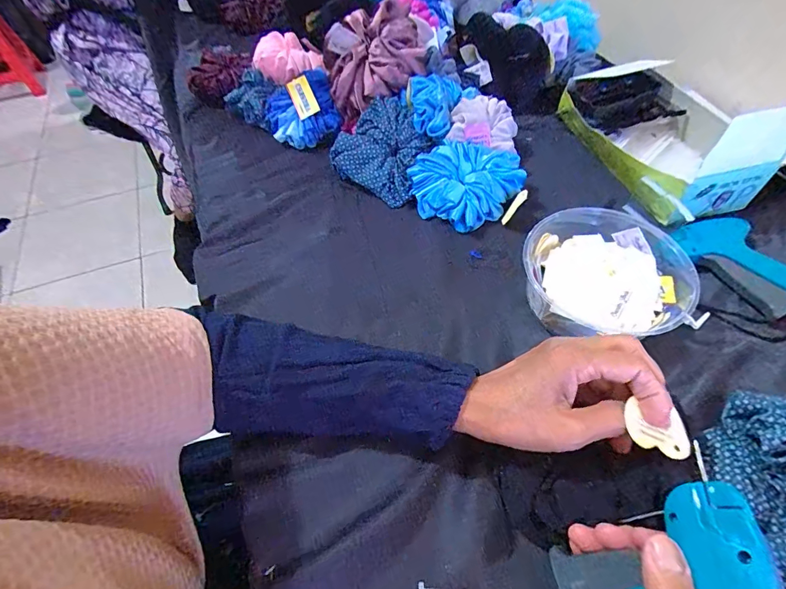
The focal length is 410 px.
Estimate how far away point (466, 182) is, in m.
0.464
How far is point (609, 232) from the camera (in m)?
0.359
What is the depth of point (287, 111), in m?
0.547
